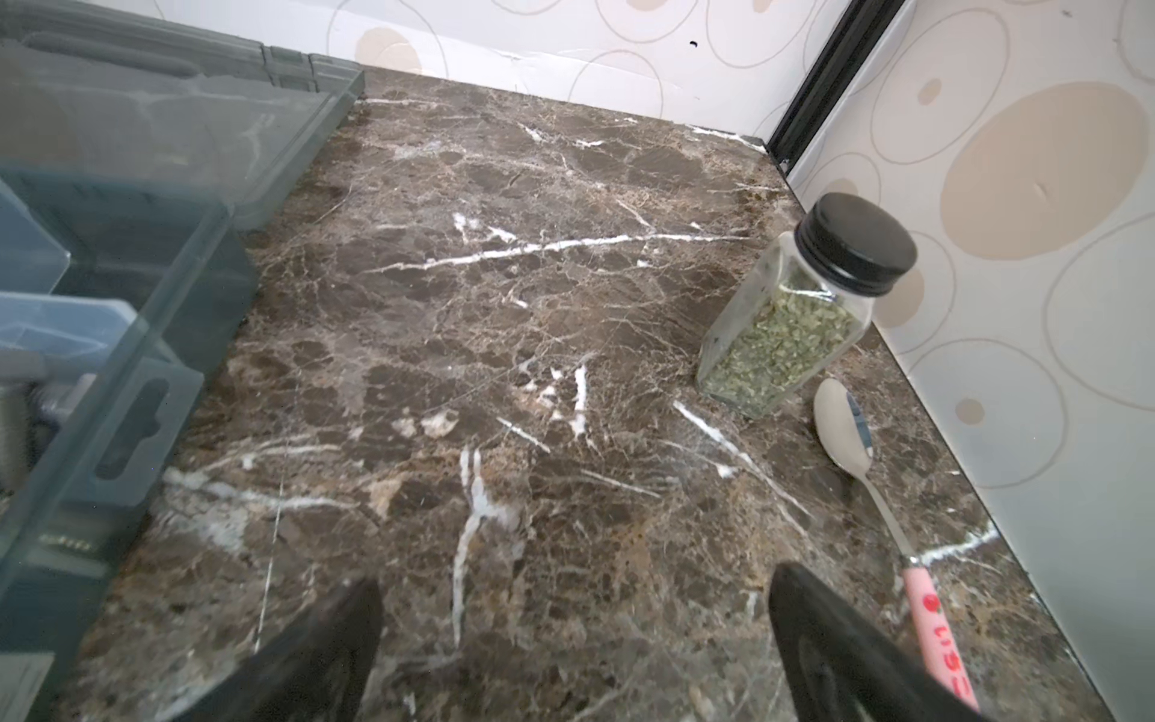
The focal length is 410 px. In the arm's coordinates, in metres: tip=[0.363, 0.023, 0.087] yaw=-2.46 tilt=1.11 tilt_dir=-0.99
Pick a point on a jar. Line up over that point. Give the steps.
Jar: pixel (796, 314)
Where the gripper would land: (534, 625)
Gap right in the picture ≈ 0.098 m
Gap up in the picture ≈ 0.101 m
Picture right, in the arm's axes = (cos(yaw), sin(yaw)) = (cos(-2.46), sin(-2.46)) = (-0.777, -0.630)
Picture up, in the arm's axes = (-sin(yaw), cos(yaw)) = (0.630, -0.777)
Move = gap right · picture right + gap up · picture up = 0.098 · (-0.777, -0.630) + 0.101 · (0.630, -0.777) = (-0.013, -0.140) m
Target = tip + move = (0.363, 0.023) + (-0.013, -0.140) = (0.350, -0.117) m
Length of the move = √((-0.013)² + (-0.140)²) = 0.141 m
Lined up before moving (within 0.02 m)? 0.141 ≥ 0.02, so no
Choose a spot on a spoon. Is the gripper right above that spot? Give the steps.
Spoon: pixel (844, 432)
Where the gripper would land: (534, 625)
Gap right in the picture ≈ 0.168 m
Gap up in the picture ≈ 0.089 m
Picture right, in the arm's axes = (cos(yaw), sin(yaw)) = (cos(-2.46), sin(-2.46)) = (-0.777, -0.630)
Picture up, in the arm's axes = (-sin(yaw), cos(yaw)) = (0.630, -0.777)
Move = gap right · picture right + gap up · picture up = 0.168 · (-0.777, -0.630) + 0.089 · (0.630, -0.777) = (-0.074, -0.175) m
Target = tip + move = (0.363, 0.023) + (-0.074, -0.175) = (0.289, -0.152) m
Length of the move = √((-0.074)² + (-0.175)²) = 0.190 m
Lined up (within 0.02 m)? 0.190 ≥ 0.02, so no
